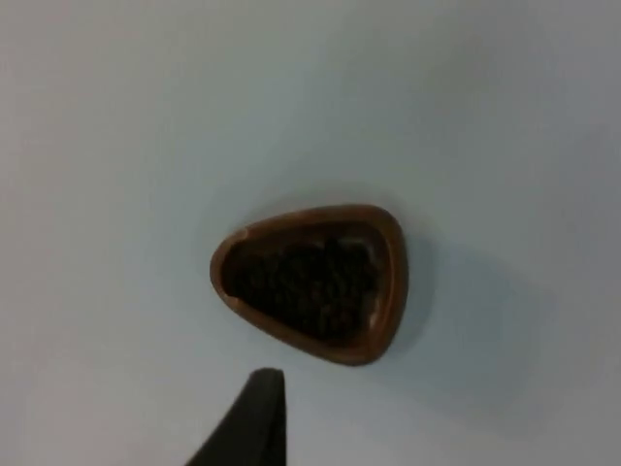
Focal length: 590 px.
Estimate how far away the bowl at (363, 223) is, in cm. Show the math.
True size: about 9.0 cm
Opposite edges: (213, 285), (407, 285)
Apparent size = 407 - 213 = 194 px
Depth = focal length * true size / apparent size = 590 * 9.0 / 194 = 27.4 cm
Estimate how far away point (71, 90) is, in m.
0.33
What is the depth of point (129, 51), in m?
0.33
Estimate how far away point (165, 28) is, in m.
0.33
